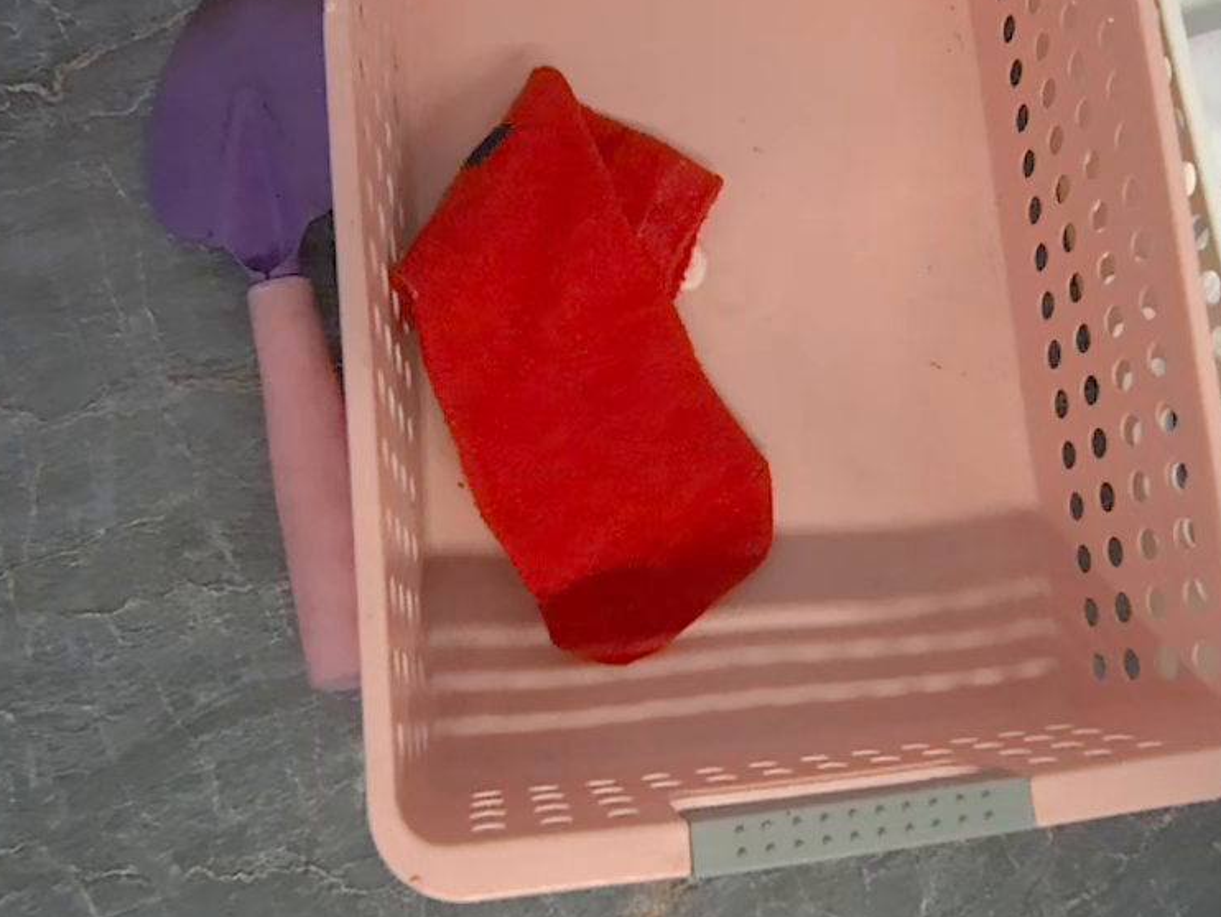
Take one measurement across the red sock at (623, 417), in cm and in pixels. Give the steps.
Actual size ~ 14.6 cm
Opposite edges: (511, 107), (696, 618)
Apparent size = sqrt((696 - 511)**2 + (618 - 107)**2) = 543 px
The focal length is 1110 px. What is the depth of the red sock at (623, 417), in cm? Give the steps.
Depth = focal length * actual size / apparent size = 1110 * 14.6 / 543 = 29.8 cm
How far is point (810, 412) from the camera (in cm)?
34.6
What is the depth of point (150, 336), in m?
0.316
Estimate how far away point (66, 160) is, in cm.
32.0
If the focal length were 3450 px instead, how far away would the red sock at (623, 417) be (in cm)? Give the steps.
Depth = focal length * actual size / apparent size = 3450 * 14.6 / 543 = 92.8 cm
